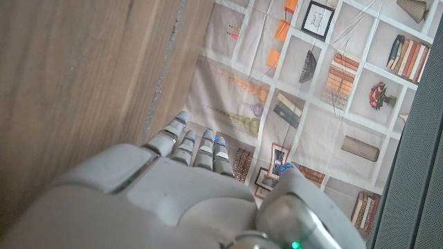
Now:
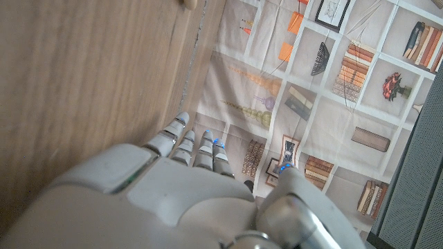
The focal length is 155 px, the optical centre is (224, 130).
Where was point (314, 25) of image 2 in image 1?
[301, 33]
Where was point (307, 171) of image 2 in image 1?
hidden
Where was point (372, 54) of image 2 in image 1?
[358, 63]
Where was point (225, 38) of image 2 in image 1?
[212, 43]
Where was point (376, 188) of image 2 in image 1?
[369, 200]
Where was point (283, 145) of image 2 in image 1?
[272, 154]
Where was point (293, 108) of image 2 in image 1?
[281, 115]
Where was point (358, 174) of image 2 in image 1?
[349, 185]
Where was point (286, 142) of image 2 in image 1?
[276, 150]
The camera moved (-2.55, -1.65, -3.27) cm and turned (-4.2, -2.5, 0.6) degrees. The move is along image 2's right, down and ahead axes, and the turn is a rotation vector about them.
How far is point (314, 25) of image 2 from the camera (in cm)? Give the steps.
In image 1: (301, 33)
Lens distortion: small, but non-square pixels can throw off triangulation
Estimated depth ~ 54.2 cm
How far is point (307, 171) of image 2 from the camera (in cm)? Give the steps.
In image 1: hidden, so can't triangulate
Estimated depth ~ 61.0 cm
